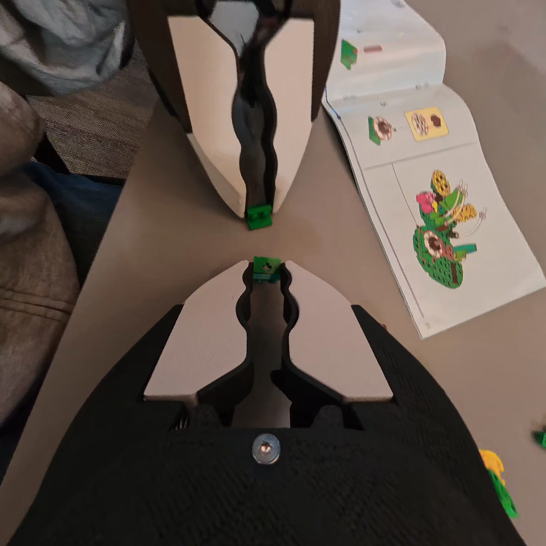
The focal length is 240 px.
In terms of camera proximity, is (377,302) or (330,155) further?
(330,155)

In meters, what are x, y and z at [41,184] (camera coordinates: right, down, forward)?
(-0.251, -0.096, 0.264)

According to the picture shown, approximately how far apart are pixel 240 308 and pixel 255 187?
109 millimetres

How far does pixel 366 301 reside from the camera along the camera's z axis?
0.558ft

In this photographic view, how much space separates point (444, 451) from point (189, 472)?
0.176ft

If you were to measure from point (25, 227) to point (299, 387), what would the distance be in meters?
0.225

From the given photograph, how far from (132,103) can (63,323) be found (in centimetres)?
111.9

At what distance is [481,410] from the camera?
0.166 metres

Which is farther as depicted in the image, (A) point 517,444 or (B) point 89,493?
(A) point 517,444

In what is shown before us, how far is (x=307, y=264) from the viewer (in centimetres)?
16.9

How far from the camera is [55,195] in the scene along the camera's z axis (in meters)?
0.256

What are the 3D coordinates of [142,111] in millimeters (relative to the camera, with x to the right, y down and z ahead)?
(-512, -636, 971)

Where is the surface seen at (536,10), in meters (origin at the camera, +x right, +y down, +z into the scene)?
(0.295, -0.293, 0.286)

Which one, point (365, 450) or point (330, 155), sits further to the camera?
point (330, 155)

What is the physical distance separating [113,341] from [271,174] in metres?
0.134

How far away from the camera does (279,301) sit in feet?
0.523

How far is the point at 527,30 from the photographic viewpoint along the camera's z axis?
0.274m

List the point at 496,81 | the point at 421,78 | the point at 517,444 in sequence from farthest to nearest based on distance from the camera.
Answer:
the point at 496,81 → the point at 421,78 → the point at 517,444

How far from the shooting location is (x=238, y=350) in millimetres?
75

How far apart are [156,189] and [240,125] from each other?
0.079m

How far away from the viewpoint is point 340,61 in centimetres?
20.1

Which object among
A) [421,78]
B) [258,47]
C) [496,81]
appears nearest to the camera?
[258,47]

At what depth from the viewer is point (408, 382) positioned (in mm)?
67
